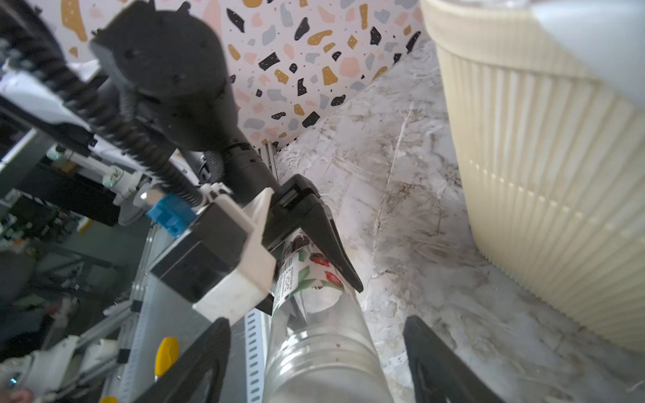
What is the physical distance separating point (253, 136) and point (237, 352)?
21.16 inches

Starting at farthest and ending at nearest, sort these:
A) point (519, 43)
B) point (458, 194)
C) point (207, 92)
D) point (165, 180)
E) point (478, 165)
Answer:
1. point (458, 194)
2. point (478, 165)
3. point (207, 92)
4. point (165, 180)
5. point (519, 43)

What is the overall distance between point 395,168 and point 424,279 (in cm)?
19.8

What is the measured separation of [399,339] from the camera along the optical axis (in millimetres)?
299

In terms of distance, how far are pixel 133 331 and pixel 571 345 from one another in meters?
0.864

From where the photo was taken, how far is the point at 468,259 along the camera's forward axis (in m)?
0.302

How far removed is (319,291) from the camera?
0.142 m

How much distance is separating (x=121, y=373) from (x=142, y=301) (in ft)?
0.526

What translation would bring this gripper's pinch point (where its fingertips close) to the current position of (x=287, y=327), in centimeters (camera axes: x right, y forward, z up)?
(-1.7, 2.6, -1.3)

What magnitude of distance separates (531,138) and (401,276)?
0.880 ft

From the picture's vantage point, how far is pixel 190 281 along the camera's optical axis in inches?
3.82

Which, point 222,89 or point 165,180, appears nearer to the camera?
point 165,180

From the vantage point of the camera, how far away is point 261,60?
0.582 metres

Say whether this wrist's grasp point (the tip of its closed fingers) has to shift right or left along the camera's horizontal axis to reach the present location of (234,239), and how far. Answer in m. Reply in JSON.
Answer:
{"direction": "left", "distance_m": 0.041}

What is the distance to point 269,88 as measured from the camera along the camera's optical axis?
0.630 m

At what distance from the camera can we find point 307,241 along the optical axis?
194mm

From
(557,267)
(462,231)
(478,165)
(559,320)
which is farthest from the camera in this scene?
(462,231)

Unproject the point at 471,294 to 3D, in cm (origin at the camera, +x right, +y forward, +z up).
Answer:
(19.3, 28.4, -11.1)

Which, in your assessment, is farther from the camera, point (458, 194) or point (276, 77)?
point (276, 77)

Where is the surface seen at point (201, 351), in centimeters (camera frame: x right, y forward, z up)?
(-3.8, 7.4, -4.6)

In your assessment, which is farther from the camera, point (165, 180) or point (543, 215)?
point (543, 215)

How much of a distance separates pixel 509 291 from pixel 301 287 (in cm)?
27.1

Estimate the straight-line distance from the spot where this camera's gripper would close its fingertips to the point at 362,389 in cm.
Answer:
3.2

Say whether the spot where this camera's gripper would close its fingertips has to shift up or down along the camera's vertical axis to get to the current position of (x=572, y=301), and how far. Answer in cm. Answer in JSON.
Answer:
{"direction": "down", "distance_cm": 3.3}

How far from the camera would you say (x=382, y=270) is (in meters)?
0.354

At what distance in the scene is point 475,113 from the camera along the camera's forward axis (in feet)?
0.401

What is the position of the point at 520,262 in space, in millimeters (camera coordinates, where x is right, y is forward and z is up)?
(199, 221, -57)
